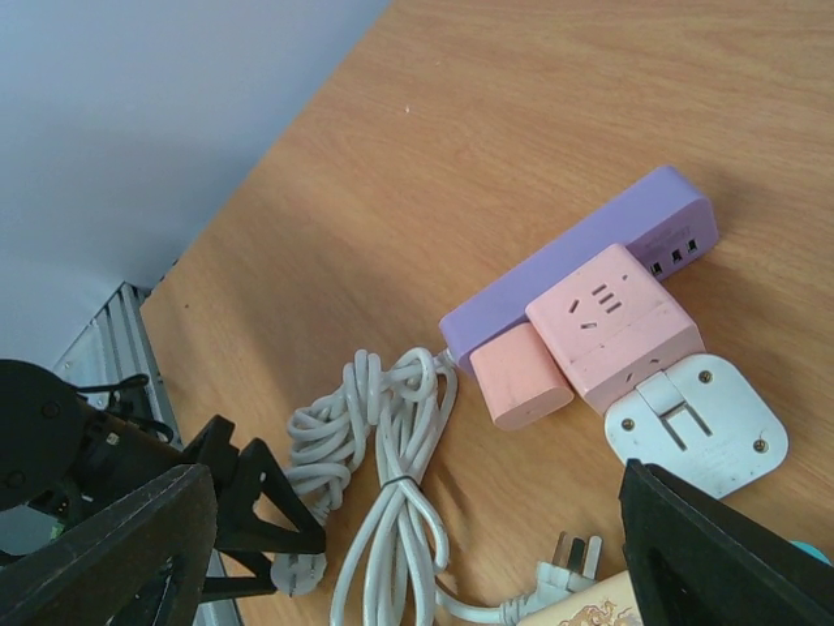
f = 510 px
Q: If the image is covered over from the top downward, is the white adapter located at (697, 424) hidden before the pink socket cube located at (606, 320)?
A: no
Q: Suppose the image is mirrored across its horizontal midline. Is the pink socket cube located at (606, 320) then right or left of centre?
A: right
Q: Which of the white adapter located at (697, 424) or the small pink adapter located at (519, 378) would a right-to-left scan of the image pass over second?
A: the small pink adapter
Q: If things can only be pushed leftward in the camera's view, which of the small pink adapter located at (519, 378) or the white adapter located at (697, 424) should be pushed to widen the gap between them?
A: the small pink adapter
